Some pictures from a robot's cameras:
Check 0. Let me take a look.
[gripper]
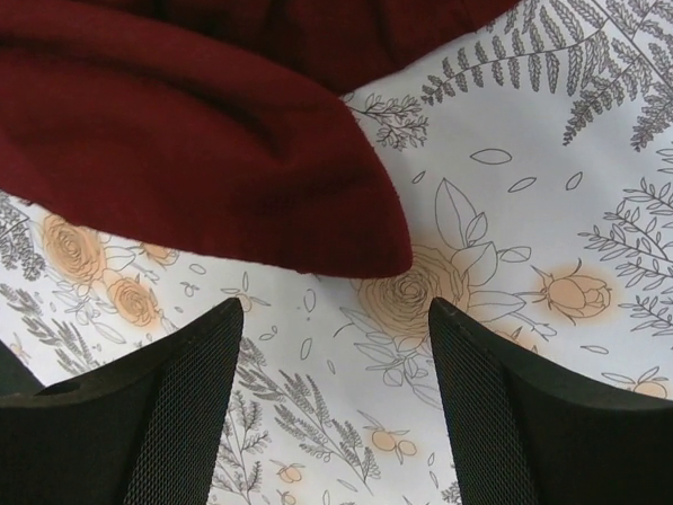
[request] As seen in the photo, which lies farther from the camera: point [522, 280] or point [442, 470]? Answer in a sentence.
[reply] From the camera's viewpoint, the farther of point [522, 280] and point [442, 470] is point [442, 470].
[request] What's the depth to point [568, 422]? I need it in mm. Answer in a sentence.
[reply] The camera sees point [568, 422] at a depth of 59 mm.
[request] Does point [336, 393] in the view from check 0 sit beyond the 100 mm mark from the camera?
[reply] Yep
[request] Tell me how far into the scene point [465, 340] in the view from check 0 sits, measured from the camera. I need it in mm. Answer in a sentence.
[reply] The scene depth at point [465, 340] in the view from check 0 is 107 mm.
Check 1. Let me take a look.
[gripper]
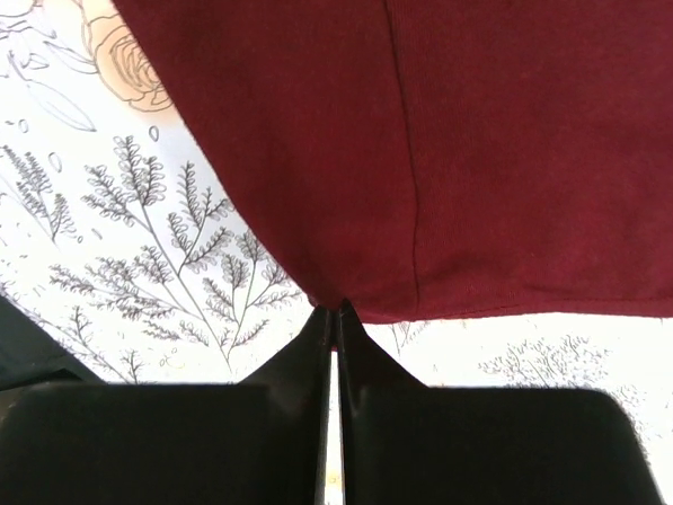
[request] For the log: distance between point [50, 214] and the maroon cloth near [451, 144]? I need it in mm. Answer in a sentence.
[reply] Point [50, 214] and the maroon cloth near [451, 144] are 139 mm apart.
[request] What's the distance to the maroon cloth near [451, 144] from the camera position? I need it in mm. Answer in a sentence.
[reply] Measured from the camera, the maroon cloth near [451, 144] is 129 mm away.
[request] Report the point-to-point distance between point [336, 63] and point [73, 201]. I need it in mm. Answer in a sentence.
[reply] Going straight from point [336, 63] to point [73, 201] covers 102 mm.
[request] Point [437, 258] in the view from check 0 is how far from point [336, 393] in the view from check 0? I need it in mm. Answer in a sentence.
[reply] The real-world distance between point [336, 393] in the view from check 0 and point [437, 258] in the view from check 0 is approximately 82 mm.
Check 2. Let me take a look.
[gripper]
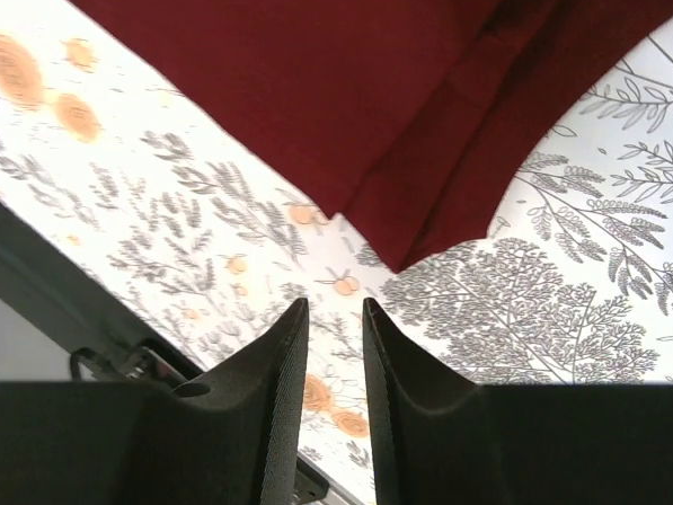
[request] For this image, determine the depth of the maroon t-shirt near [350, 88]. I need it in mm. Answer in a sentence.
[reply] Along the camera's viewing axis, the maroon t-shirt near [350, 88] is 182 mm out.
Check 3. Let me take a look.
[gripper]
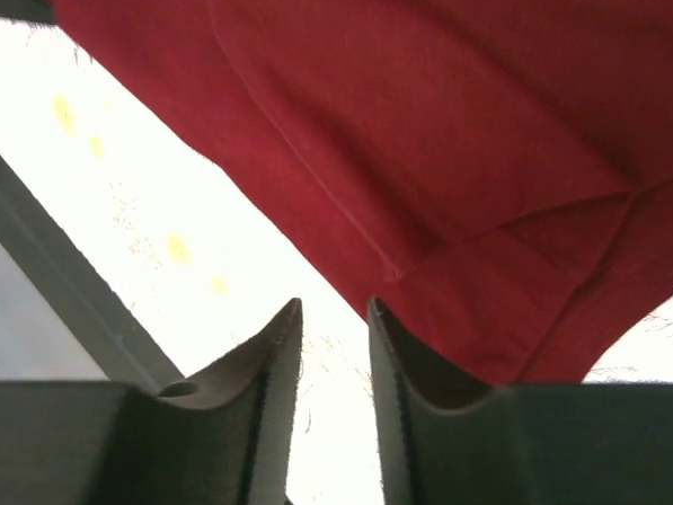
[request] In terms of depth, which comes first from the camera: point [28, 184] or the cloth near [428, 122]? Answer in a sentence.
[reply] Looking at point [28, 184] and the cloth near [428, 122], what sits nearer the lens is the cloth near [428, 122].
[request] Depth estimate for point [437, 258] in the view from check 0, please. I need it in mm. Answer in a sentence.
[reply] In camera coordinates, point [437, 258] in the view from check 0 has a depth of 161 mm.
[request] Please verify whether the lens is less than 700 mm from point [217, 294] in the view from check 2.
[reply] Yep
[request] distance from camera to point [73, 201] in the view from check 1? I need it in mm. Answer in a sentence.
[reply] Point [73, 201] in the view from check 1 is at a depth of 151 mm.
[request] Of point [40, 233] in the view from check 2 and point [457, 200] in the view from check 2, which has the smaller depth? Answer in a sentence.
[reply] Between point [40, 233] in the view from check 2 and point [457, 200] in the view from check 2, the lens is nearest to point [457, 200] in the view from check 2.
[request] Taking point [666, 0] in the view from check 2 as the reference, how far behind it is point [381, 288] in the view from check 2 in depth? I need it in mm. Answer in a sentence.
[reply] Relative to the camera, point [381, 288] in the view from check 2 is deeper than point [666, 0] in the view from check 2 by 102 mm.
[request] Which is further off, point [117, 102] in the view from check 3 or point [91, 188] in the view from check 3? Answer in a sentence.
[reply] Measured from the camera, the farther of point [117, 102] in the view from check 3 and point [91, 188] in the view from check 3 is point [91, 188] in the view from check 3.
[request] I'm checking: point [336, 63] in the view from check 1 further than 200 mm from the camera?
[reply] Nope
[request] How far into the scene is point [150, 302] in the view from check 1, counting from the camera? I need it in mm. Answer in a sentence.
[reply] Measured from the camera, point [150, 302] in the view from check 1 is 183 mm away.
